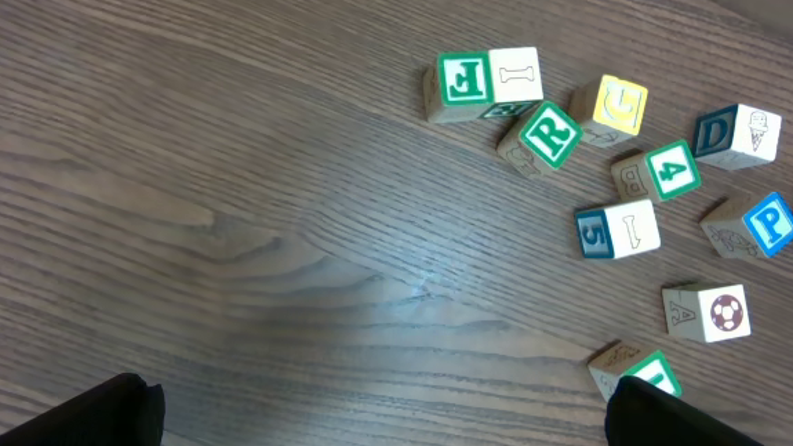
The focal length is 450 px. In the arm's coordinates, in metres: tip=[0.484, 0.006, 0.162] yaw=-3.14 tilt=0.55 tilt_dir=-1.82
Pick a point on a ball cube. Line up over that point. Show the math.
Ball cube: pixel (724, 312)
Where the gripper would land: (323, 321)
Offset right in the image ≈ 0.232 m
Offset up in the image ≈ 0.007 m
Image right, in the arm's axes = (cos(yaw), sin(yaw)) = (cos(-3.14), sin(-3.14)) = (-1.000, -0.002)
Image up, in the arm's axes = (-sin(yaw), cos(yaw)) = (0.002, -1.000)
Move = offset right * image right + offset up * image up = 0.232 * (-1.000, -0.002) + 0.007 * (0.002, -1.000) = (-0.232, -0.007) m
Target = tip + move = (0.484, 0.006) + (-0.232, -0.007) = (0.252, -0.001) m
Distance to move = sqrt((-0.232)^2 + (-0.007)^2) = 0.232 m
Lined up before moving (within 0.02 m)? 0.232 >= 0.02, so no
